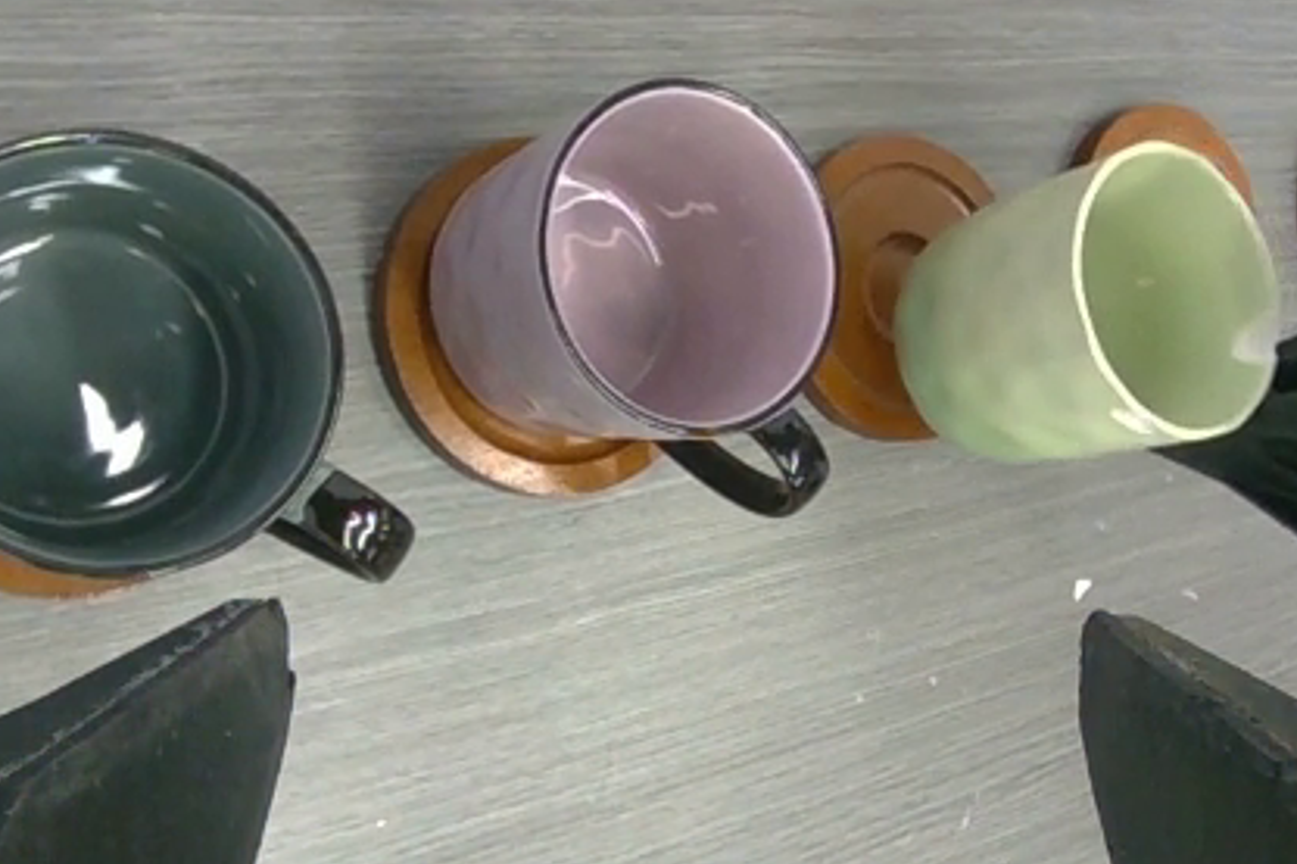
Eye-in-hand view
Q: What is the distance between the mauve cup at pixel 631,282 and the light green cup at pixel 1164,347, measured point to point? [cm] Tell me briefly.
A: Straight line: 17.0 cm.
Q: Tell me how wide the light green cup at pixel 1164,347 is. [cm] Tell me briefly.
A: 8.1 cm wide.
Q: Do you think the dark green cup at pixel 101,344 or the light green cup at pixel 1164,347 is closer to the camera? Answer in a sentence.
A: The dark green cup is closer.
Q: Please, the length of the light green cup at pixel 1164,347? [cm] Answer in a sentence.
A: It's 11.5 cm long.
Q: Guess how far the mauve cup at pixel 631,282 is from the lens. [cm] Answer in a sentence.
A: The depth is 41.9 cm.
